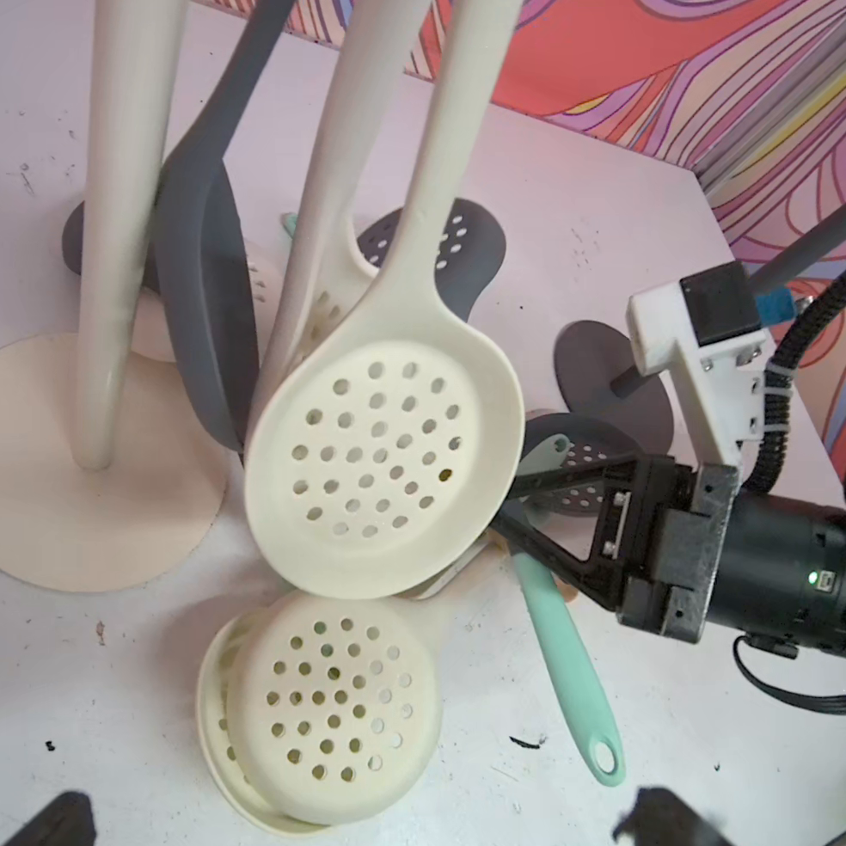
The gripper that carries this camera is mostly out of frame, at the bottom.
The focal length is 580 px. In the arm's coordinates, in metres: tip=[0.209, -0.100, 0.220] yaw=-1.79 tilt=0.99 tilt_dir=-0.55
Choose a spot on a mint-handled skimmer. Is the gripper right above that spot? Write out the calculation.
Mint-handled skimmer: pixel (567, 655)
Spot straight below the gripper: (159, 806)
Gap right in the image ≈ 0.163 m
Gap up in the image ≈ 0.059 m
Image right, in the arm's axes = (cos(yaw), sin(yaw)) = (cos(-1.79), sin(-1.79)) = (-0.217, -0.976)
Image up, in the arm's axes = (-sin(yaw), cos(yaw)) = (0.976, -0.217)
Move = gap right × image right + gap up × image up = 0.163 × (-0.217, -0.976) + 0.059 × (0.976, -0.217) = (0.022, -0.172) m
New position = tip + move = (0.209, -0.100) + (0.022, -0.172) = (0.231, -0.272) m
Length of the move = √(0.022² + (-0.172)²) = 0.173 m
Lined up (within 0.02 m)? 0.173 ≥ 0.02, so no
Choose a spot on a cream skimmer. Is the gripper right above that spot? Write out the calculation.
Cream skimmer: pixel (331, 708)
Spot straight below the gripper: (159, 806)
Gap right in the image ≈ 0.059 m
Gap up in the image ≈ 0.037 m
Image right, in the arm's axes = (cos(yaw), sin(yaw)) = (cos(-1.79), sin(-1.79)) = (-0.217, -0.976)
Image up, in the arm's axes = (-sin(yaw), cos(yaw)) = (0.976, -0.217)
Move = gap right × image right + gap up × image up = 0.059 × (-0.217, -0.976) + 0.037 × (0.976, -0.217) = (0.023, -0.066) m
New position = tip + move = (0.209, -0.100) + (0.023, -0.066) = (0.232, -0.166) m
Length of the move = √(0.023² + (-0.066)²) = 0.070 m
Lined up (within 0.02 m)? 0.070 ≥ 0.02, so no
